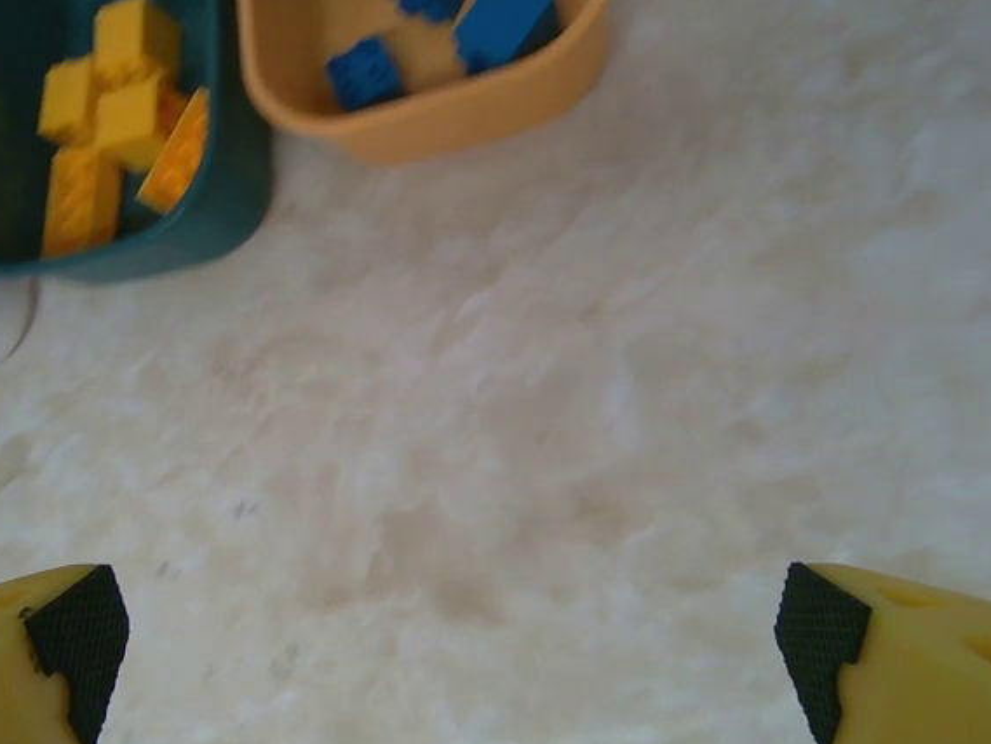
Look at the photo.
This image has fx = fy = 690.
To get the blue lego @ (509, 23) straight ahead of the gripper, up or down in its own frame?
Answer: up
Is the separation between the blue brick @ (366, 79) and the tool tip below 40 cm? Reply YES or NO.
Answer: YES
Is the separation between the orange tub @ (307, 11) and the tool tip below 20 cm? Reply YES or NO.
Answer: NO
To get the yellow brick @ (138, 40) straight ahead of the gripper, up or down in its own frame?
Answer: up
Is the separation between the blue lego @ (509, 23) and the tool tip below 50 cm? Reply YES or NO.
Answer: YES
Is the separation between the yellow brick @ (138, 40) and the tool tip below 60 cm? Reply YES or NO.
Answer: YES
